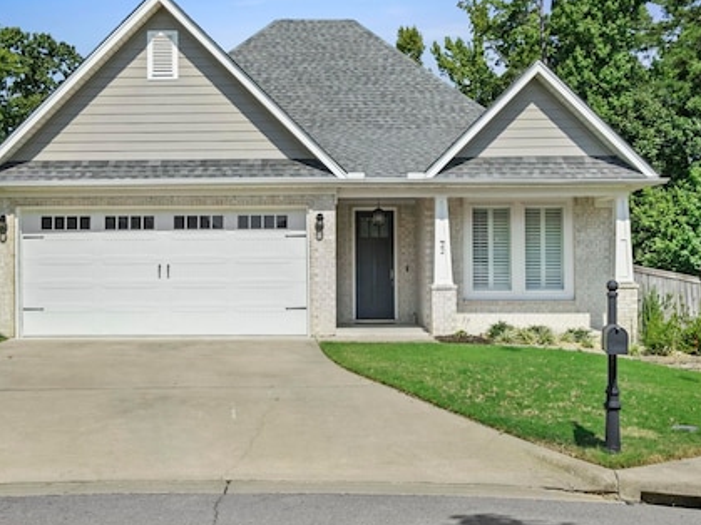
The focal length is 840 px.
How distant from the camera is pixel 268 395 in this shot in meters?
11.1

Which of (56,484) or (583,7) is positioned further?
(583,7)

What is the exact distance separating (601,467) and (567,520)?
5.46 ft

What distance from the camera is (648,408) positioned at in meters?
10.5

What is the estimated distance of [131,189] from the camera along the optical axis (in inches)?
646

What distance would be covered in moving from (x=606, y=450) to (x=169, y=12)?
12.4 m

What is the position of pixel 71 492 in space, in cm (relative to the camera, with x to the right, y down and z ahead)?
(-251, 207, 740)

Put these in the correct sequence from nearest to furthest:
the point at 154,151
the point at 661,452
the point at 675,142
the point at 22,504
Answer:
1. the point at 22,504
2. the point at 661,452
3. the point at 154,151
4. the point at 675,142

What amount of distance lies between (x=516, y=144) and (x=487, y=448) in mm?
10313

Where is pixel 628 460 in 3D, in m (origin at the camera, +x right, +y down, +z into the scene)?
(2.69, 1.93, 8.19)

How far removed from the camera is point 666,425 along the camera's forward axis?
383 inches

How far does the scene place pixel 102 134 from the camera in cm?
1703

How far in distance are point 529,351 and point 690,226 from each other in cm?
1495

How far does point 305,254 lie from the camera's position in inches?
664

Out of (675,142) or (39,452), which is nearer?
(39,452)

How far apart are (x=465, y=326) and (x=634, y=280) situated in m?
4.13

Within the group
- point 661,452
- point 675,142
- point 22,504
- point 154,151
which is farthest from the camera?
point 675,142

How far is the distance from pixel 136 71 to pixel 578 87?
20.5 metres

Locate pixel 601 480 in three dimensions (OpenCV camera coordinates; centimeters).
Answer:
(233, 203, 781)

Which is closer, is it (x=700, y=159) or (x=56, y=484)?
(x=56, y=484)

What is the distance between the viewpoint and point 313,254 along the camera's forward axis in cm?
1680

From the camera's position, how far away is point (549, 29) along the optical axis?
35.6 m

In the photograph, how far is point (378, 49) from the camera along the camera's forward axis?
2349 cm
